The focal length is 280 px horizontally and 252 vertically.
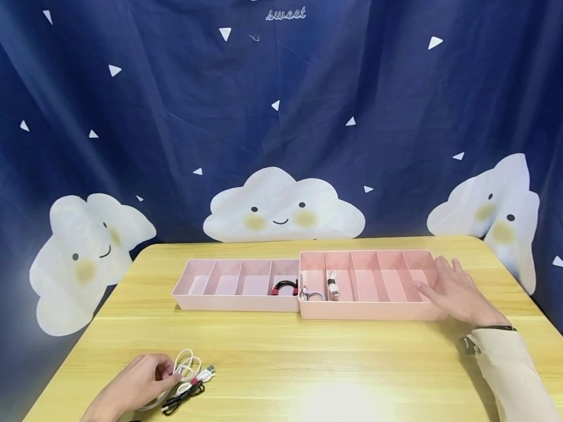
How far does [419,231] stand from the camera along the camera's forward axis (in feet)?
2.556

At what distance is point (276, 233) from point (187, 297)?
305 mm

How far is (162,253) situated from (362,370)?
62.0 centimetres

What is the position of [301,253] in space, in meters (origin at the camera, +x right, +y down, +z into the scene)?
(0.051, 0.120, 0.687)

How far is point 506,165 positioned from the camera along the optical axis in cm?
66.0

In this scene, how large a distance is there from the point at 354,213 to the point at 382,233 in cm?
12.0

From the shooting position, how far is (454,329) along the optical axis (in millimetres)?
556

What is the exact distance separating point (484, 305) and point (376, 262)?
0.802 ft

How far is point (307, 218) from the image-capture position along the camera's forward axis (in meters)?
0.781

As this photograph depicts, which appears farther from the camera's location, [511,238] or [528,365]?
[511,238]

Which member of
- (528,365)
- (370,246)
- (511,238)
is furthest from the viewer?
(370,246)

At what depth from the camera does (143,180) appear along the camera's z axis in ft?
2.422

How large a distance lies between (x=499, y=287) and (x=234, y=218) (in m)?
0.672

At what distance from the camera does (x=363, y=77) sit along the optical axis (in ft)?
1.819

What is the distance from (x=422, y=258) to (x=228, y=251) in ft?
1.653

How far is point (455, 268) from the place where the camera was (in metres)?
0.592

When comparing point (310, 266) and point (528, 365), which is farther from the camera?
point (310, 266)

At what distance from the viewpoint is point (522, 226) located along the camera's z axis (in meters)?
0.607

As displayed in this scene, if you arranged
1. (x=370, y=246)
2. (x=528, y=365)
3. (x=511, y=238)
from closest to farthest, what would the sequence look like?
(x=528, y=365) → (x=511, y=238) → (x=370, y=246)

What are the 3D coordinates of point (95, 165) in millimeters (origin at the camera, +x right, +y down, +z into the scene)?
(-476, -129, 711)

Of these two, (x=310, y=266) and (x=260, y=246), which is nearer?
(x=310, y=266)

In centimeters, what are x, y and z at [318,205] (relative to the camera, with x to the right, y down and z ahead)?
(10.3, -1.8, 75.6)

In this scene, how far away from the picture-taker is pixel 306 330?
585mm
